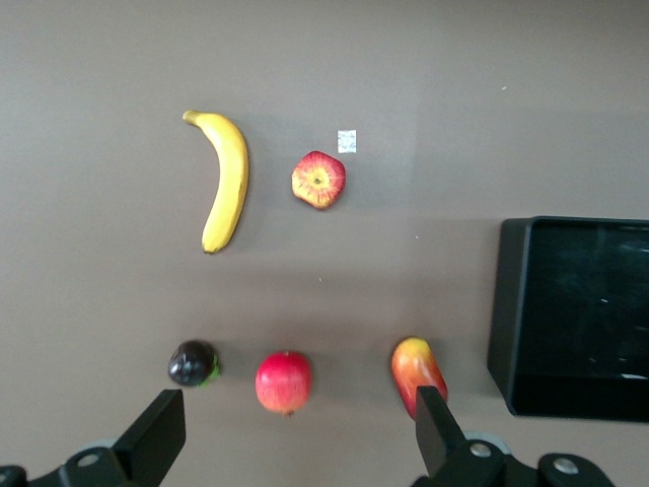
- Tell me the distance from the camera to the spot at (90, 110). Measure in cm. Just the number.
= 54
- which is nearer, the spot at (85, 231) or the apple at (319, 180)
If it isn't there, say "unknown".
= apple at (319, 180)
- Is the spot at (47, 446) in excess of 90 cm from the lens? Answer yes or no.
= no
